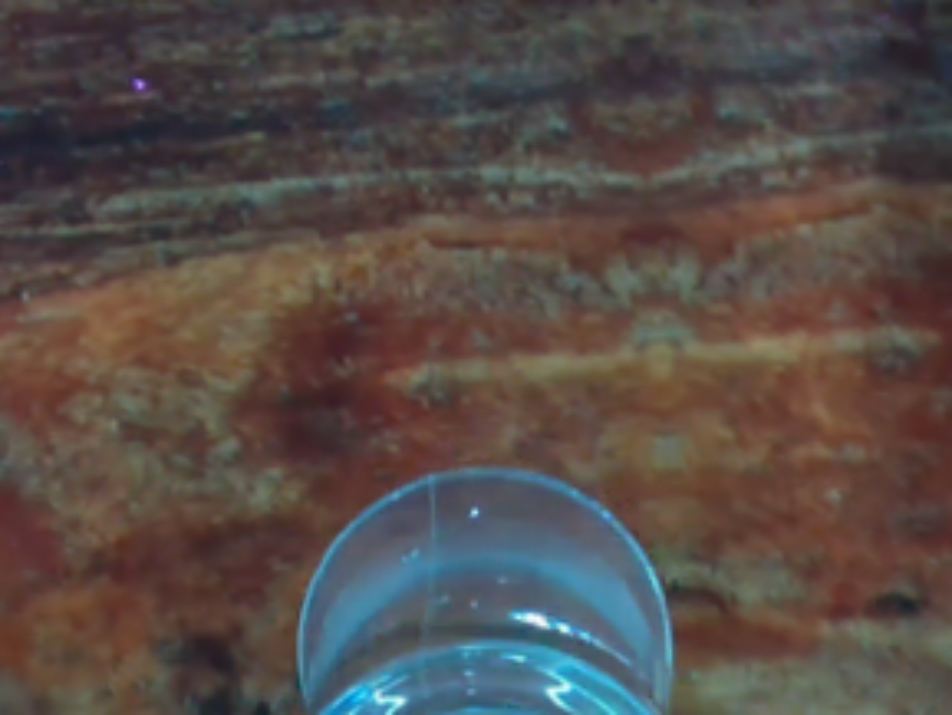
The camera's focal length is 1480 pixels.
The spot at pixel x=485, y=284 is 0.0 centimeters above the table.
